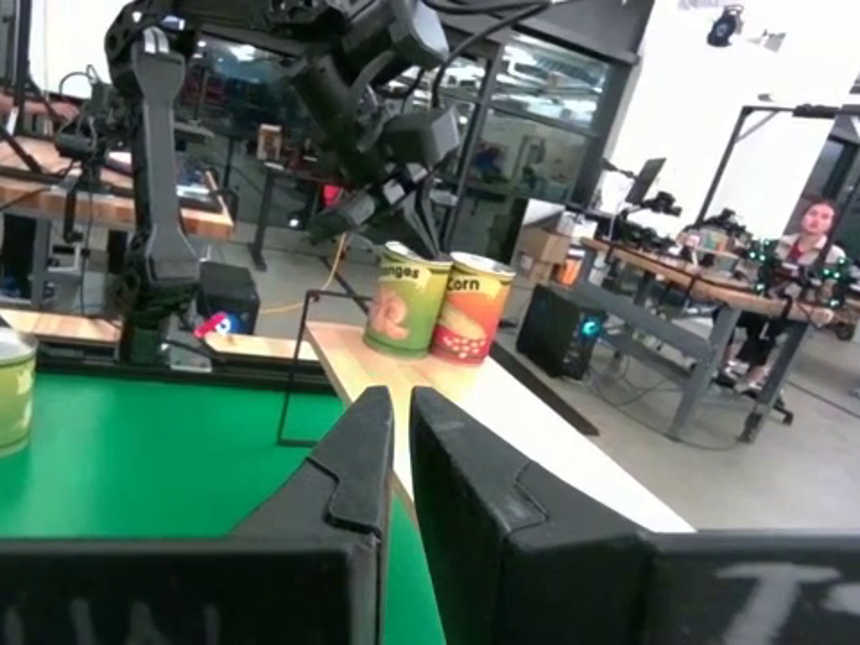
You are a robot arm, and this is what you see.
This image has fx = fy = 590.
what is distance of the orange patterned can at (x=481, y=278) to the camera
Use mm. 560 millimeters
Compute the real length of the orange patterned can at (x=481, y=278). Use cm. 10.7 centimeters
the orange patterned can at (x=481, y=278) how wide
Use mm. 56 millimeters
